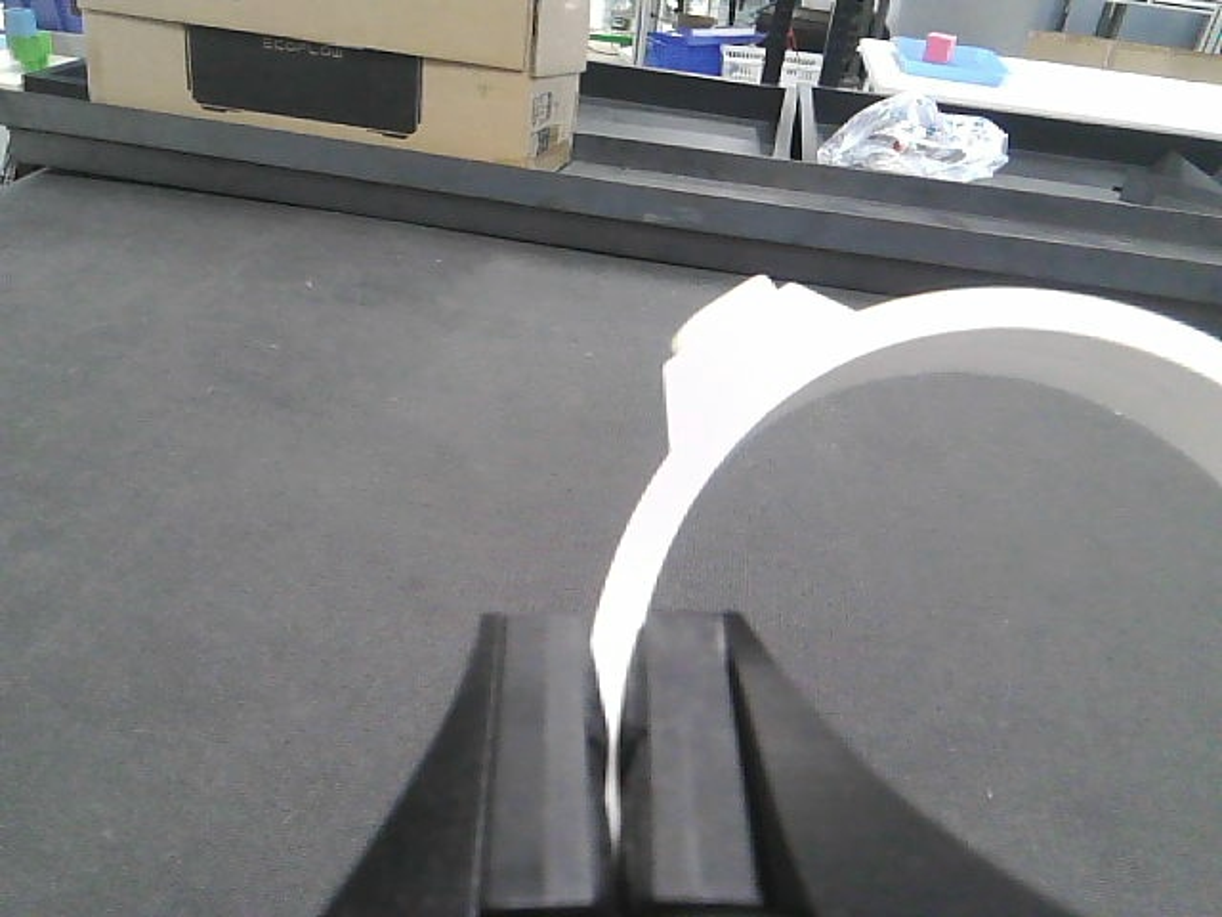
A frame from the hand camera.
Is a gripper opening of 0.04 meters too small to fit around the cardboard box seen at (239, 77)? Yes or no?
yes

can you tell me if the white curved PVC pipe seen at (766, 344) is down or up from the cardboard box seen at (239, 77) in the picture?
down

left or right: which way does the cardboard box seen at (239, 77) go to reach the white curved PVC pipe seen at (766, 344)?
right

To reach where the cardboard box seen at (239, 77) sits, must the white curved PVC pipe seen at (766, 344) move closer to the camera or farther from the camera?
farther

